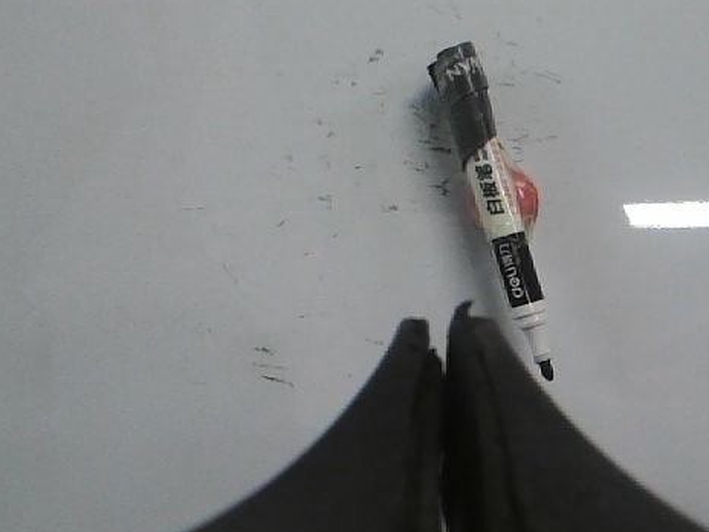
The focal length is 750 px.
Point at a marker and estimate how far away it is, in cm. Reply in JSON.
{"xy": [459, 78], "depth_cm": 29.9}
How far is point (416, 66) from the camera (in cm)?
32.9
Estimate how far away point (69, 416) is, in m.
0.318
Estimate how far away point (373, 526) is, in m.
0.063
